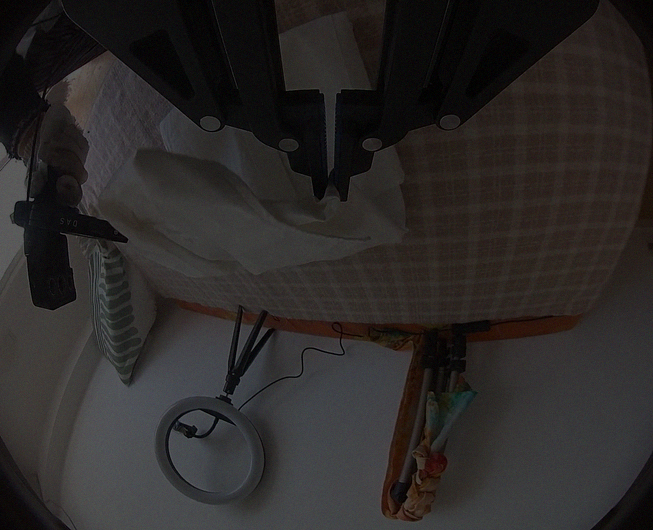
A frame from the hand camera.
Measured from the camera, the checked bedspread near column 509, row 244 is 22.9 centimeters away.
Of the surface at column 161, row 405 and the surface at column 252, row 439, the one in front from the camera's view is the surface at column 252, row 439.
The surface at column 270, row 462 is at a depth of 36.2 centimeters.
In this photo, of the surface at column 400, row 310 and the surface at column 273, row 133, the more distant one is the surface at column 400, row 310.
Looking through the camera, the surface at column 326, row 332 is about 52.3 centimeters away.
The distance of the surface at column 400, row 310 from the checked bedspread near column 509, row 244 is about 19.7 centimeters.
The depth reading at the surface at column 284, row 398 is 46.6 centimeters.
